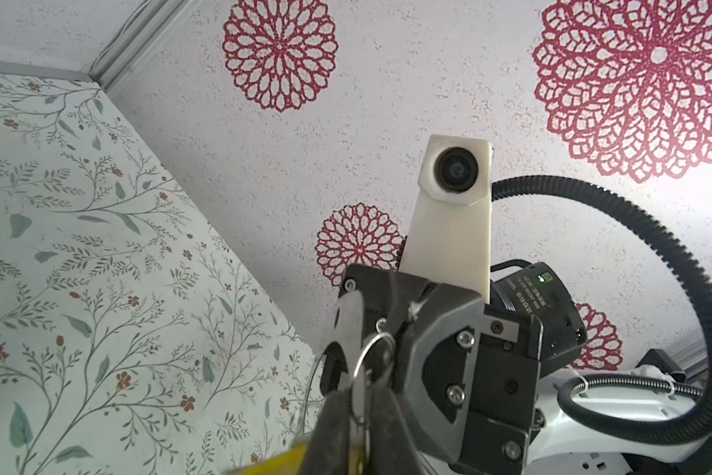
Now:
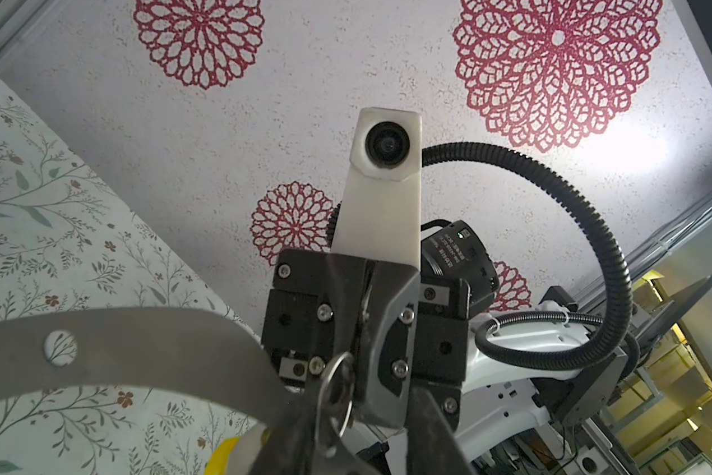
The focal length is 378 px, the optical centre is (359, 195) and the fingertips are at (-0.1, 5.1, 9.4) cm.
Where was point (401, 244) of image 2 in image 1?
[467, 270]
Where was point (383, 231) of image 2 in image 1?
[450, 256]
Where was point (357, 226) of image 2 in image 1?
[423, 250]
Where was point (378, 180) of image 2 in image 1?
[445, 204]
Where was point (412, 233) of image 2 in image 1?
[481, 261]
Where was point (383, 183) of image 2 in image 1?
[450, 206]
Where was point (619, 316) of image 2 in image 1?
out of view
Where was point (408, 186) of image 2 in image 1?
[477, 211]
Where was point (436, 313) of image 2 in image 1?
[503, 349]
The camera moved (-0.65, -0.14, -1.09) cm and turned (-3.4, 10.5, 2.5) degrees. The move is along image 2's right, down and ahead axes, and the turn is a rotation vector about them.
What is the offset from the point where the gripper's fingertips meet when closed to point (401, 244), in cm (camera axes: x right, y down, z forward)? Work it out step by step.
Same point in image 1: (467, 270)
Lens distortion: small
Corrected for the turn = (467, 270) rotated by (3.4, -10.5, -2.5) degrees = (397, 242)
Shift in x = 397 − 401 = -4 px, too small to triangulate
Depth ≈ 17.8 cm
Right of the camera = (x − centre x) × depth / focal length = (401 − 359) × 17.8 / 378 = 2.0 cm
Down from the camera = (y − centre y) × depth / focal length = (244 − 195) × 17.8 / 378 = 2.3 cm
Offset = (right, down, depth) − fingertips = (2.0, 2.3, 17.8) − (-0.1, 5.1, 9.4) = (2.1, -2.8, 8.4) cm
Would the fingertips close on that exact spot? no
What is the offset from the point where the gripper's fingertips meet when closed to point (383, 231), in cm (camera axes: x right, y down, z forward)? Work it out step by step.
Same point in image 1: (450, 256)
Lens distortion: small
Corrected for the turn = (450, 256) rotated by (3.4, -10.5, -2.5) degrees = (381, 229)
Shift in x = 381 − 383 = -2 px, too small to triangulate
Depth ≈ 18.1 cm
Right of the camera = (x − centre x) × depth / focal length = (383 − 359) × 18.1 / 378 = 1.1 cm
Down from the camera = (y − centre y) × depth / focal length = (231 − 195) × 18.1 / 378 = 1.7 cm
Offset = (right, down, depth) − fingertips = (1.1, 1.7, 18.1) − (-0.1, 5.1, 9.4) = (1.2, -3.4, 8.7) cm
Would the fingertips close on that exact spot? no
